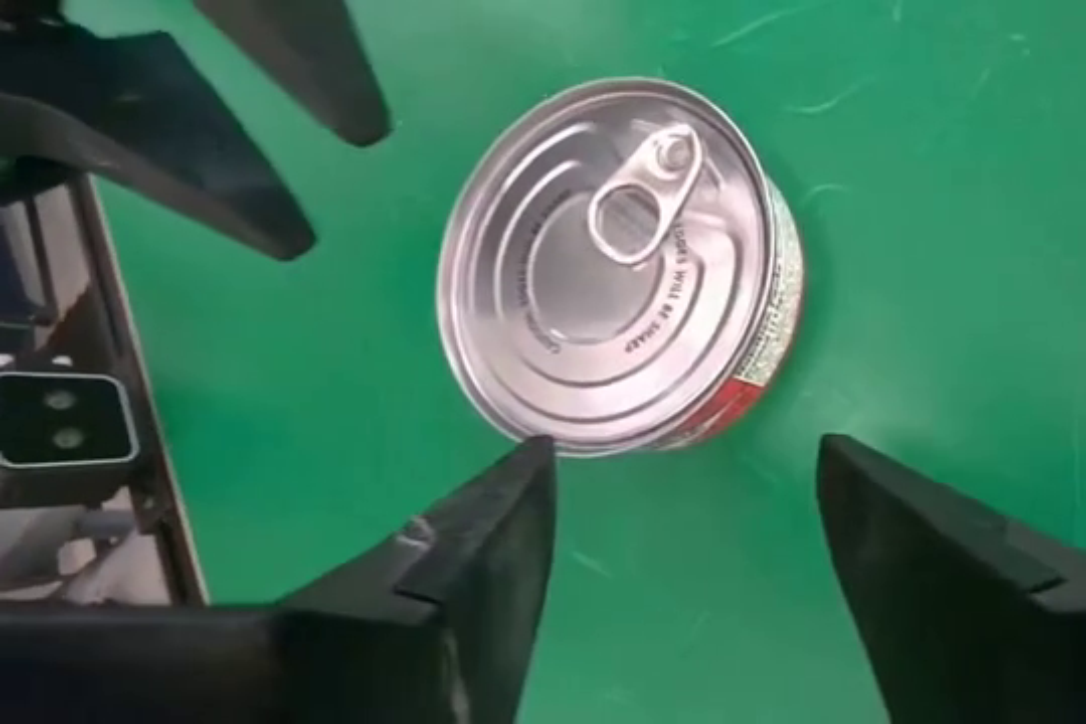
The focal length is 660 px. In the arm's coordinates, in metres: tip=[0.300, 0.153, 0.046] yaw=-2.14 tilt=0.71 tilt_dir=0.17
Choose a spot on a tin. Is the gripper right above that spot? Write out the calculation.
Tin: at (624, 262)
Spot straight below the gripper: (793, 463)
Gap right in the picture ≈ -0.024 m
Gap up in the picture ≈ 0.043 m
Picture right, in the arm's axes = (cos(yaw), sin(yaw)) = (cos(-2.14), sin(-2.14)) = (-0.539, -0.842)
Picture up, in the arm's axes = (-sin(yaw), cos(yaw)) = (0.842, -0.539)
Move = gap right × picture right + gap up × picture up = -0.024 × (-0.539, -0.842) + 0.043 × (0.842, -0.539) = (0.049, -0.003) m
Target = tip + move = (0.300, 0.153) + (0.049, -0.003) = (0.349, 0.150) m
Distance to move = √(0.049² + (-0.003)²) = 0.049 m
Lined up (within 0.02 m)? 0.049 ≥ 0.02, so no
